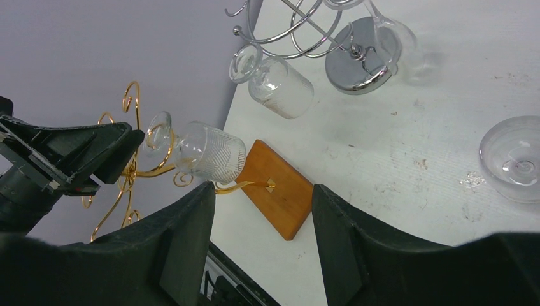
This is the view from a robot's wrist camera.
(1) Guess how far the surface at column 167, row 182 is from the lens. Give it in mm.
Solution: 747 millimeters
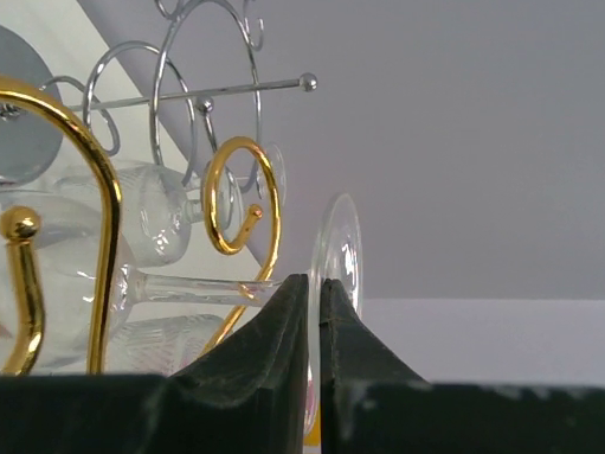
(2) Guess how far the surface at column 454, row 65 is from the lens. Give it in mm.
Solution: 589 millimeters
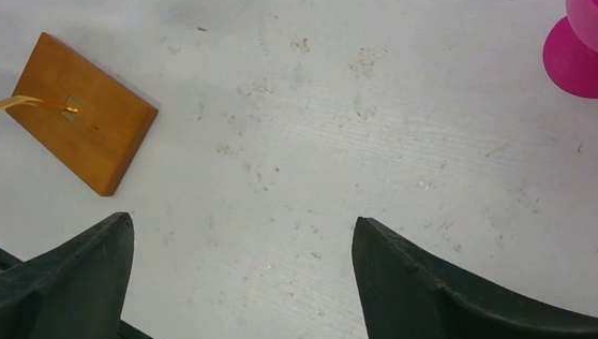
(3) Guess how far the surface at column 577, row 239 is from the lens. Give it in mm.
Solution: 384 millimeters
